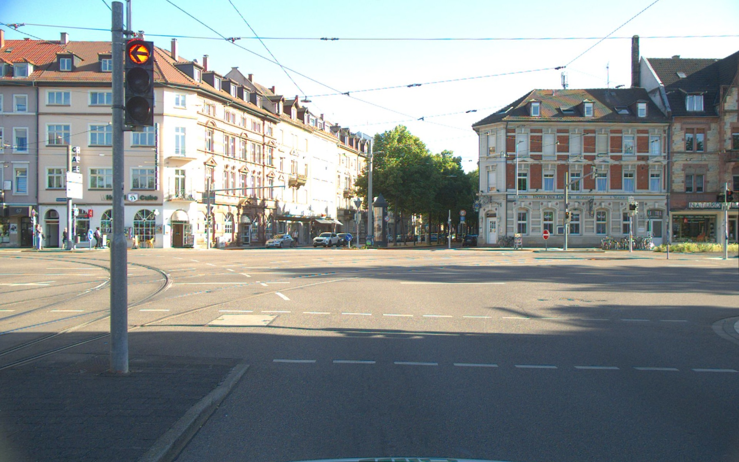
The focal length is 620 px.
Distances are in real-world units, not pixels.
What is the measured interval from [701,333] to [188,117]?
5488cm

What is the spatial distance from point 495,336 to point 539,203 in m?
51.1

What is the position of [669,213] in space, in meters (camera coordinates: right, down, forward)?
(27.54, -1.20, 58.10)

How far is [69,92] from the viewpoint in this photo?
57.0 metres

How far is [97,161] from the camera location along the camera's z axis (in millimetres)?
57058

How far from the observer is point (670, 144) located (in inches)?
2289

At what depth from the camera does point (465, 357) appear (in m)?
7.35

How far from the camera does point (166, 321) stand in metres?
9.55

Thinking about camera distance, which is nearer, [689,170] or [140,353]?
[140,353]

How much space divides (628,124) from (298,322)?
55.5 meters

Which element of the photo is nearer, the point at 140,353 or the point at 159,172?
the point at 140,353

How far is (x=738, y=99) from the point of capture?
57.7m

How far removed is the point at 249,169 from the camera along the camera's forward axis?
2743 inches

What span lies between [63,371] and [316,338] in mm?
3150

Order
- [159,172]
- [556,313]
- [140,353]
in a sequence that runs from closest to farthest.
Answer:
[140,353], [556,313], [159,172]

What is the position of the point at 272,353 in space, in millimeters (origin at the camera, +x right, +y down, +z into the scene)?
(-1217, 1418, 7311)

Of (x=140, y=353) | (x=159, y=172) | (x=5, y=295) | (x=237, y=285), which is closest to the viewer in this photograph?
(x=140, y=353)

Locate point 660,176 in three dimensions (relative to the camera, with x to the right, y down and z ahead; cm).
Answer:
(2676, -458, 5835)

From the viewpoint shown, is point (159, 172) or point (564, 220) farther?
point (159, 172)

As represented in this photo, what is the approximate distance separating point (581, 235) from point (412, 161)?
2082cm

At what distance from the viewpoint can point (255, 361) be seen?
272 inches

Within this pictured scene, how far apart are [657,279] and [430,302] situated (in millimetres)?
9299

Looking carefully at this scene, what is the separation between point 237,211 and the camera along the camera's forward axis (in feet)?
220
